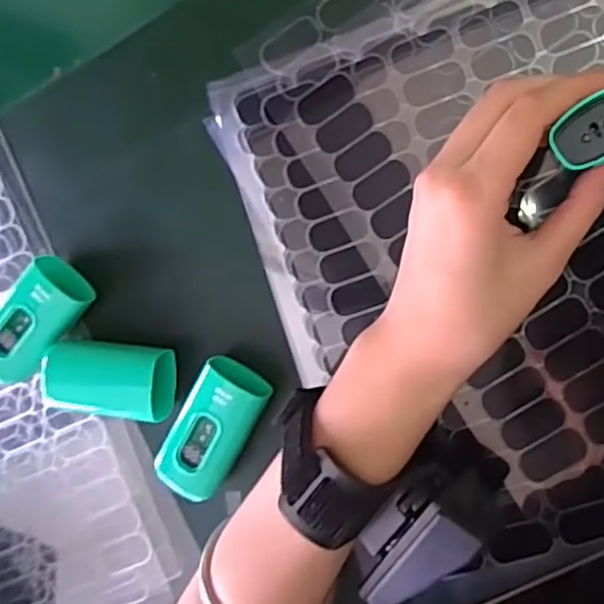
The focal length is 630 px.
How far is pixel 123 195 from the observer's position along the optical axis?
14.49 inches

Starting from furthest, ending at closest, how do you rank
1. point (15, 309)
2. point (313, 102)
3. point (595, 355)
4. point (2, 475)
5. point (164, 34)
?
point (2, 475) → point (15, 309) → point (164, 34) → point (313, 102) → point (595, 355)

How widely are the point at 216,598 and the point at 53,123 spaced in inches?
10.02

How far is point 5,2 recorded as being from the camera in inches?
17.00

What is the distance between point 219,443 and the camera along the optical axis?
347 mm

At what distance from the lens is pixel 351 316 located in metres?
0.318

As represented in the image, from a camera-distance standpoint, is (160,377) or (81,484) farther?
(81,484)

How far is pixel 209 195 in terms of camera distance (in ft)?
1.156

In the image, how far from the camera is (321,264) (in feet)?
1.046

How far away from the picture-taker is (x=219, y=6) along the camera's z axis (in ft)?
1.060

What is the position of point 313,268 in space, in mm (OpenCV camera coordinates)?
(8, -19, 322)

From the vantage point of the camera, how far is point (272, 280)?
13.23 inches

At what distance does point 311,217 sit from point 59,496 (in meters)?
0.217

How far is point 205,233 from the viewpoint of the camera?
35.8cm

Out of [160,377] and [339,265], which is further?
[160,377]

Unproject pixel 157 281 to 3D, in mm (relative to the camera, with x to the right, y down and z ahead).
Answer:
(-74, -15, 374)

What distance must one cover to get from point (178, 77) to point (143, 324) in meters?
0.137

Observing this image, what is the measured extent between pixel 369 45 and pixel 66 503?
0.987 feet

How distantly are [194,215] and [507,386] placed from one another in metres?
0.188

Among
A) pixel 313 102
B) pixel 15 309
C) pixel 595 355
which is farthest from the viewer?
pixel 15 309

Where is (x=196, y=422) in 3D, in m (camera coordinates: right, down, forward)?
(-0.047, 0.056, 0.351)

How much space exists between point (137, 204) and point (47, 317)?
74 mm

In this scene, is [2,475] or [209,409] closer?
[209,409]
